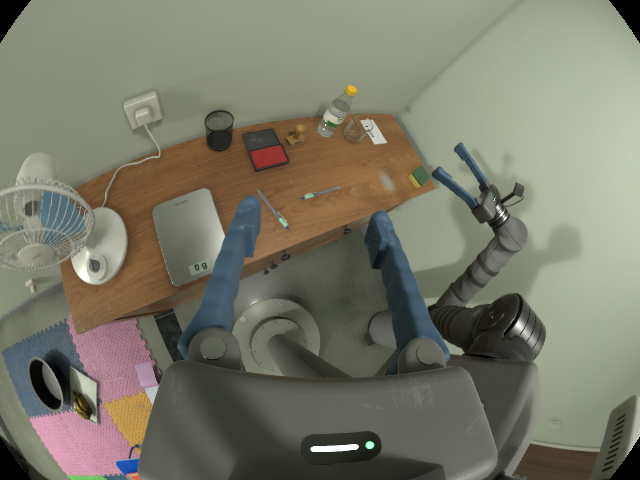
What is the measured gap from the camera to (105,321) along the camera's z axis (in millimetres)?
365

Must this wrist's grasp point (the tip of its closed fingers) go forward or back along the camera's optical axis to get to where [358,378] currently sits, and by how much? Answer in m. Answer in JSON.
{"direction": "back", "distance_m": 0.120}

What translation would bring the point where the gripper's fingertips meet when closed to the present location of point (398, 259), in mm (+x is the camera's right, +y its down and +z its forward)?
(50, 26, -48)

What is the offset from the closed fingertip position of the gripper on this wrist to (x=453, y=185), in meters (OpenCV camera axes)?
(0.291, -0.103, 0.244)

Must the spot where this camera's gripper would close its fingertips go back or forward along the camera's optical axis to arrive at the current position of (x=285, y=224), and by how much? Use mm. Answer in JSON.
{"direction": "forward", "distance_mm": 425}

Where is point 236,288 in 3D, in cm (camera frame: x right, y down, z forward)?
(-4.3, 2.5, 11.0)

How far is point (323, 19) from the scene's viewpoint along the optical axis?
0.36m

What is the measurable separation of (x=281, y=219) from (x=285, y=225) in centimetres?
2.0

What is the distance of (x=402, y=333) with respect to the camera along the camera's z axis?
9.6 centimetres

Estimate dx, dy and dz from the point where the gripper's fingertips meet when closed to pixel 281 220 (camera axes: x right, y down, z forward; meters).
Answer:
(-0.099, -0.038, 0.424)

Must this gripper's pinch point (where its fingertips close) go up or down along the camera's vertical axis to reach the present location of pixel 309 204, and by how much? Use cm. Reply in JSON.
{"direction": "up", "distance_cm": 8.9}

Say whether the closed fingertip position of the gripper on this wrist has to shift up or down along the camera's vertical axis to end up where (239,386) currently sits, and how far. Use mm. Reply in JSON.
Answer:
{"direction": "down", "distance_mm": 51}

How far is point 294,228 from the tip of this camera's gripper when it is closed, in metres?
0.45

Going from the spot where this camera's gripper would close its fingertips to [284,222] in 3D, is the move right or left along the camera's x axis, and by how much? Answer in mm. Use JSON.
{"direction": "left", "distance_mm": 91}

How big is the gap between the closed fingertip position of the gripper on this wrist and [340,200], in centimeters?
53.5

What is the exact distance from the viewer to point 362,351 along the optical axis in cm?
143.3

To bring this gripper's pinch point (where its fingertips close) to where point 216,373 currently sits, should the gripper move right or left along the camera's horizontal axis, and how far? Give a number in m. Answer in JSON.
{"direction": "left", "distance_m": 0.023}
